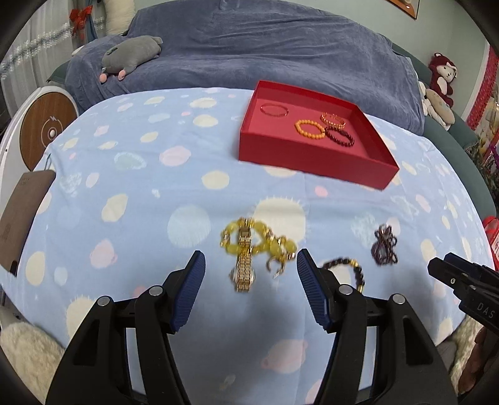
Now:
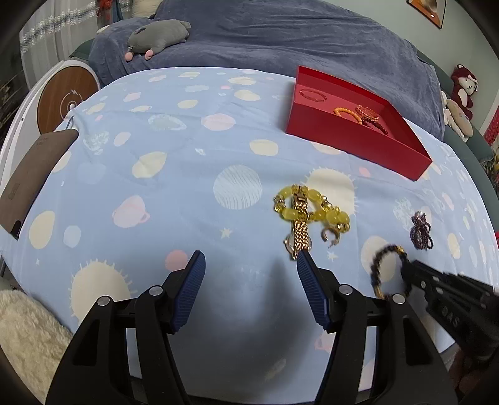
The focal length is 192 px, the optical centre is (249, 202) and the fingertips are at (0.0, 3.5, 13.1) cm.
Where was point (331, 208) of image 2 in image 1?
[275, 240]
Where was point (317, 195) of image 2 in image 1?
[262, 226]
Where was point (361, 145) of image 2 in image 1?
[318, 164]
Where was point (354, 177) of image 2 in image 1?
[305, 202]
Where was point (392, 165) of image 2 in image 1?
[354, 178]
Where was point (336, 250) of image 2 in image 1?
[281, 279]
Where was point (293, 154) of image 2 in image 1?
[244, 185]
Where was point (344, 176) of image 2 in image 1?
[293, 203]
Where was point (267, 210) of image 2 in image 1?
[214, 246]
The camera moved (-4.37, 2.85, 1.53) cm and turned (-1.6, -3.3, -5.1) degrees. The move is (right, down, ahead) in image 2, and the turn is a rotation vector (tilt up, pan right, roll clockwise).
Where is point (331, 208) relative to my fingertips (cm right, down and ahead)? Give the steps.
Match in image 1: (275, 240)
Lens distortion: too large to triangulate
Depth ~ 17.2 cm
Right of the camera ~ 7.8 cm
Down from the camera ~ 0.6 cm
Offset = (right, down, depth) - fingertips = (7.8, 0.6, 17.2) - (0.0, 3.5, 13.1) = (7.8, -2.9, 4.1) cm
Between the fingers? no
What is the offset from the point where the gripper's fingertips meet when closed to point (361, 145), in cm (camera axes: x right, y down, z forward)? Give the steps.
Match in image 1: (318, 164)
Lens distortion: too large to triangulate
Depth ~ 22.3 cm
Right of the camera ~ 15.3 cm
Down from the camera ~ -7.8 cm
Offset = (right, down, depth) - fingertips = (15.3, -7.8, 22.3) - (0.0, 3.5, 13.1) = (15.3, -11.3, 9.2) cm
Between the fingers? no
